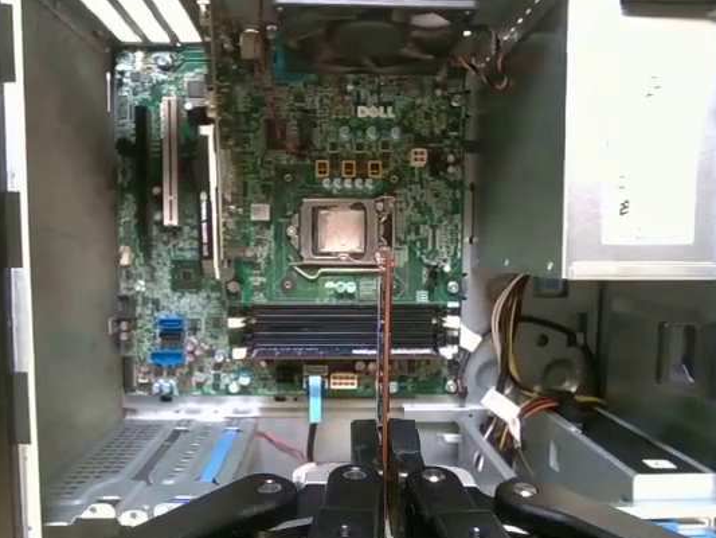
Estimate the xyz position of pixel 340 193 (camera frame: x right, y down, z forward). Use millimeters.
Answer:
(-13, -53, 378)

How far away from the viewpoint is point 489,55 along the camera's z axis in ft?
1.080

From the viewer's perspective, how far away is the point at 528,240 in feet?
0.935

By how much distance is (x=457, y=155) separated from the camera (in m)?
0.383

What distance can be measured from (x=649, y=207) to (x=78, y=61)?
32.9 centimetres

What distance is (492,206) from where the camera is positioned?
1.150 feet

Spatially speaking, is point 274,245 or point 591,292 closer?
point 274,245

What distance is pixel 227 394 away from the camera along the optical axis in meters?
0.380

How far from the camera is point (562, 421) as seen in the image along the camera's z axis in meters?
0.333

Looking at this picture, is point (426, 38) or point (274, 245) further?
point (274, 245)

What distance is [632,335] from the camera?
0.352 m

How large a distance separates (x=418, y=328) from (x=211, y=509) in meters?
0.288

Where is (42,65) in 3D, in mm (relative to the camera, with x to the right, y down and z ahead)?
(-169, -109, 281)

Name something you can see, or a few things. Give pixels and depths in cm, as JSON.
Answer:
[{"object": "processor socket", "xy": [340, 229], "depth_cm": 37.5}]

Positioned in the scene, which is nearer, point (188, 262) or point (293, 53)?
point (293, 53)

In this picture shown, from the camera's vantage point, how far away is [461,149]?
0.383 meters

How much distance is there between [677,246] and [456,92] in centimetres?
19.2

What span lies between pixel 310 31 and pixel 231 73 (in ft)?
0.318
